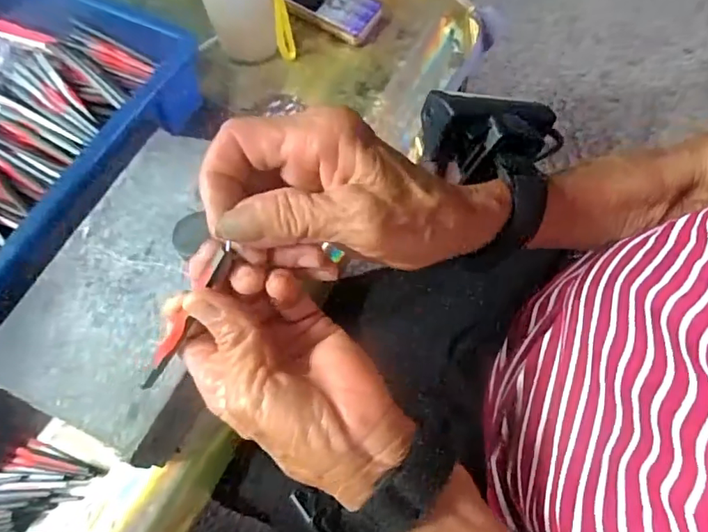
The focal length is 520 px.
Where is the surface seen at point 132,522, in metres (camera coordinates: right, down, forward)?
(-0.161, 0.190, 0.387)

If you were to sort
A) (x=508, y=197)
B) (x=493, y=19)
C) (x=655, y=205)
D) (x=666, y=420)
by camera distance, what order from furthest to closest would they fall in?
(x=493, y=19) > (x=655, y=205) > (x=508, y=197) > (x=666, y=420)

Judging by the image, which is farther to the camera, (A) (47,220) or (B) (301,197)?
(A) (47,220)

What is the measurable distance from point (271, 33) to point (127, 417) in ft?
1.280

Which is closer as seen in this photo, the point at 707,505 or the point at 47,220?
the point at 707,505

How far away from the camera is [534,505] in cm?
28.1

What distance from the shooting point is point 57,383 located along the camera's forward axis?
367 mm

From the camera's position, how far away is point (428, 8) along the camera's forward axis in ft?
2.049

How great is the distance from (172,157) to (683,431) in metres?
0.405

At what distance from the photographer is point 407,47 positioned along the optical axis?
0.581 metres

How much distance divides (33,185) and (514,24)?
1169 mm

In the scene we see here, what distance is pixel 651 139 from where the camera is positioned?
1.145 m

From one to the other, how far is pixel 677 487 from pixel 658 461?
0.053ft

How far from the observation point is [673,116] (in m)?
1.153

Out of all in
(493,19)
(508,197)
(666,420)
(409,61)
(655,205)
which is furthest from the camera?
(493,19)

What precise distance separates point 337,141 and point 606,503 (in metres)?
0.204

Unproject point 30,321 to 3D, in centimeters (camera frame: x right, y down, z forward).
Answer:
(-22.6, 4.2, 39.6)

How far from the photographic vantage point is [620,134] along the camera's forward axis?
1.143m

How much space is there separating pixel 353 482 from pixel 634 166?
0.784ft

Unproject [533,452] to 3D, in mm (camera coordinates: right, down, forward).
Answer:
(110, 114, 298)

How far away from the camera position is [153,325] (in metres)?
0.385

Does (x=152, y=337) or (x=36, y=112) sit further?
(x=36, y=112)

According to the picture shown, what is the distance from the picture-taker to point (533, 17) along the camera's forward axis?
1294 millimetres
